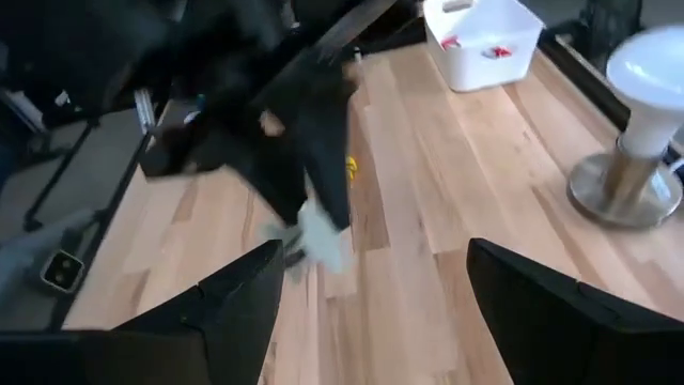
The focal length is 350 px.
The remover @ (320, 245) sits on which side of the fingers, left or right? Tell me briefly.
=> Easy: left.
if the hand moves 170 mm straight ahead, does it still fall short of the remover @ (320, 245)
Write 1 for yes and 0 for no.
=> 0
